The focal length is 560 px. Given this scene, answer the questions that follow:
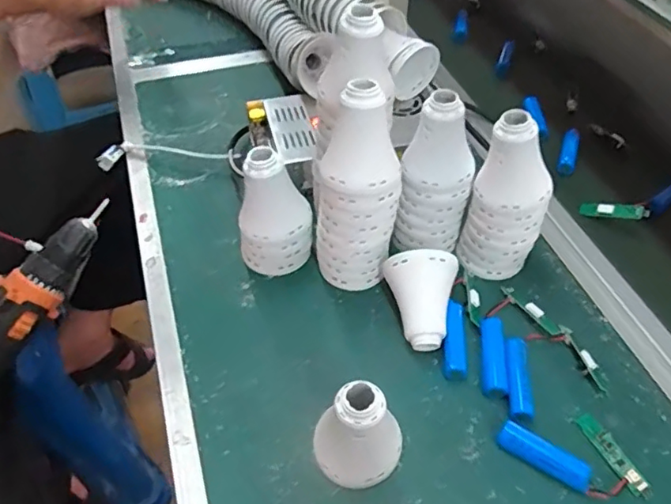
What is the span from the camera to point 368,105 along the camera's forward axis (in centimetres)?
40.4

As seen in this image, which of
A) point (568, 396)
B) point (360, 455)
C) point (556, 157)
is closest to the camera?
point (360, 455)

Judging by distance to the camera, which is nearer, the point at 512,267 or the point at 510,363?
the point at 510,363

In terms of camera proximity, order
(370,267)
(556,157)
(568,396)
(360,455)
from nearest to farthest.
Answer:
1. (360,455)
2. (568,396)
3. (370,267)
4. (556,157)

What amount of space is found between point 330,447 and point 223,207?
0.932 feet

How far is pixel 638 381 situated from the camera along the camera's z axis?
45.6 cm

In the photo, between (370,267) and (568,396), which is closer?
(568,396)

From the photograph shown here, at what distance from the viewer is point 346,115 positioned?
16.34 inches

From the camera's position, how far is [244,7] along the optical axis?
2.683 feet

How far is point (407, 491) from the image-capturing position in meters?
0.404

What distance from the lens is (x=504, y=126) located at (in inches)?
17.01

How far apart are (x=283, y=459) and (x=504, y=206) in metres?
0.265

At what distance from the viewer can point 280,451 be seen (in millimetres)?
425

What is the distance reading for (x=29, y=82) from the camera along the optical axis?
215.2 cm

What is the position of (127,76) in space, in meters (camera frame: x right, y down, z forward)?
(-0.280, -0.237, 0.770)

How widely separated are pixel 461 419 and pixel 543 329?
0.374 feet

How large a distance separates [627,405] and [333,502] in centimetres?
24.5

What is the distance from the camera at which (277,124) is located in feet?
1.996

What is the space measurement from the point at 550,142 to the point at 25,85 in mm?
2166

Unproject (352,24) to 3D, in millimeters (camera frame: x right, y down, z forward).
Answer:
(12, -169, 413)

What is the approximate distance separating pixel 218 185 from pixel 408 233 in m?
0.226

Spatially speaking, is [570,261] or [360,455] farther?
[570,261]

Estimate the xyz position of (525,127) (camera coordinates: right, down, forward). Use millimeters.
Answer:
(148, -96, 427)
